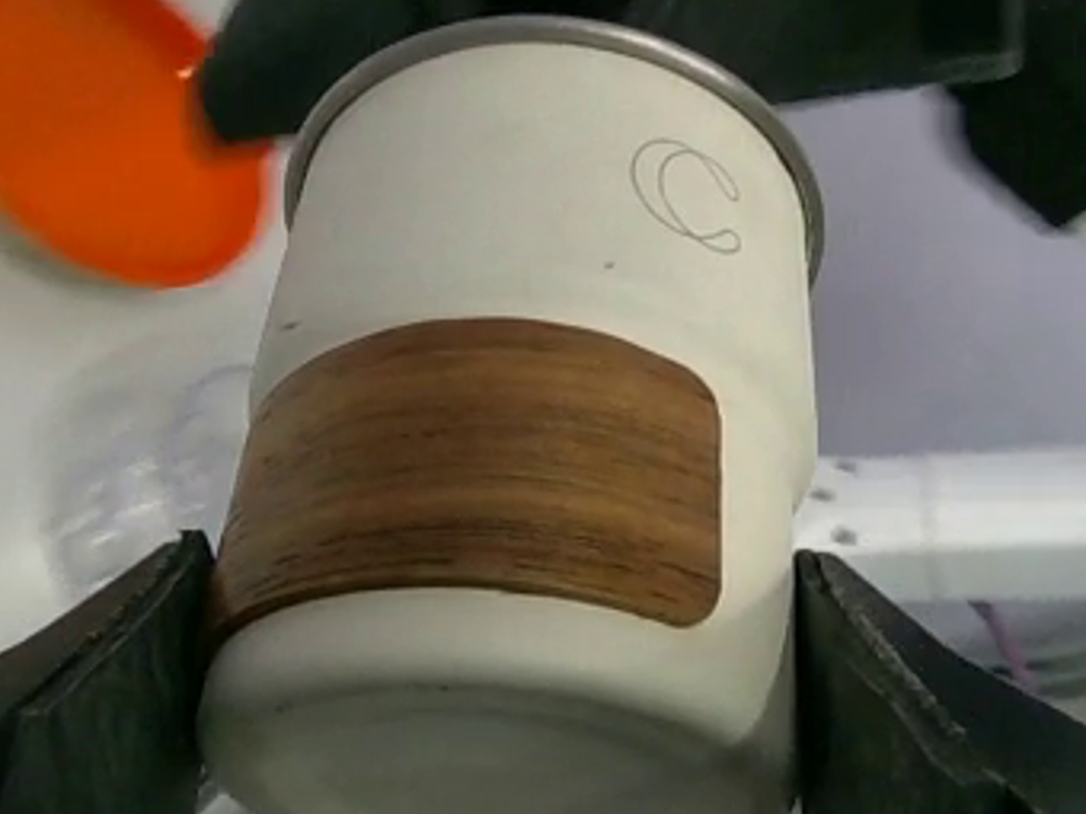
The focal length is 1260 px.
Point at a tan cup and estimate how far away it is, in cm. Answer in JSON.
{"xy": [515, 493], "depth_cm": 11.5}
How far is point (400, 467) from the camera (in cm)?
11.8
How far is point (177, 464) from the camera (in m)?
0.509
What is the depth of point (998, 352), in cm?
76.3
